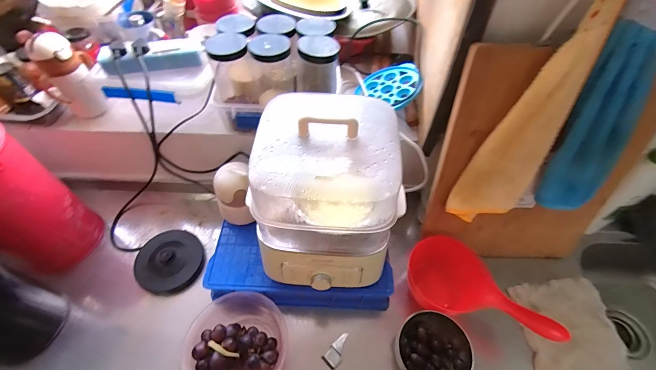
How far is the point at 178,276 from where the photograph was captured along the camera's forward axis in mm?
665

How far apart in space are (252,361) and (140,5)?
36.88 inches

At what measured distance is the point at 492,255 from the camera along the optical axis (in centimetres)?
70.8

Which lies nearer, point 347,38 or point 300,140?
point 300,140

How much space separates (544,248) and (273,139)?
0.620 meters

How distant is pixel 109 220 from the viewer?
0.756m

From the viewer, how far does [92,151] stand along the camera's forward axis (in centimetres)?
87.1

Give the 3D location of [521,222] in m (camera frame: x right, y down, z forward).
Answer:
(0.391, 0.077, 0.648)

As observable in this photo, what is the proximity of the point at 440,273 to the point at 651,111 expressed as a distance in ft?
1.433

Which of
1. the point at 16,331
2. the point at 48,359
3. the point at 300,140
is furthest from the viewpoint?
the point at 16,331

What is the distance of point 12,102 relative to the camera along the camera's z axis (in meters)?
0.701

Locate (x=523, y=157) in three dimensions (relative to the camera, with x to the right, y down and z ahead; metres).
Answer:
(0.316, -0.045, 0.517)

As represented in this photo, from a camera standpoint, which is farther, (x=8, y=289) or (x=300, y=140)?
(x=8, y=289)

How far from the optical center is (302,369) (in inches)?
25.36

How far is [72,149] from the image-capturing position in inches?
31.67

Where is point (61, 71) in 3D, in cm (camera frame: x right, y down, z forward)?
(-51.3, -21.8, 61.5)

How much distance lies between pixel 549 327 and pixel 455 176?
0.289m

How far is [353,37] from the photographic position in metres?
0.743

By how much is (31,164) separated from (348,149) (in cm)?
55.3

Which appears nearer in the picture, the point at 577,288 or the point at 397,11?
the point at 577,288

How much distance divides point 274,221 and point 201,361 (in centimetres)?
26.2

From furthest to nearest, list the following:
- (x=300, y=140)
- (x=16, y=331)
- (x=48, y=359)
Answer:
(x=16, y=331), (x=48, y=359), (x=300, y=140)

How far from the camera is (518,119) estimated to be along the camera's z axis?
47.3cm
